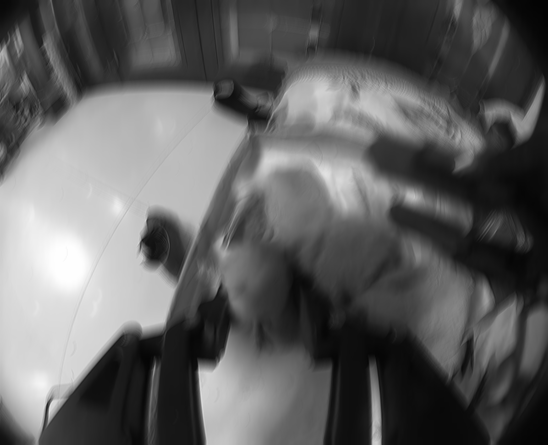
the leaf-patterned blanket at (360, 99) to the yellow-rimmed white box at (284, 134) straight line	18.1 cm
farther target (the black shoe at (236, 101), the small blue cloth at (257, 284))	the black shoe
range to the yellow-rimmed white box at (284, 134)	17.0 cm
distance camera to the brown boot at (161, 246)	49.9 cm
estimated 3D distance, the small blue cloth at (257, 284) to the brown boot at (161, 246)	48.1 cm
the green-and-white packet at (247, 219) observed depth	13.2 cm
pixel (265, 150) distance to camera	18.8 cm
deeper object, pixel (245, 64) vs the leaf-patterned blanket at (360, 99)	pixel (245, 64)
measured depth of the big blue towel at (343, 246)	10.1 cm
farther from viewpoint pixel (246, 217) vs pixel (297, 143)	pixel (297, 143)
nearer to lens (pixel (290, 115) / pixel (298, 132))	pixel (298, 132)
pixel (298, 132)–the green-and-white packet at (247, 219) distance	9.1 cm
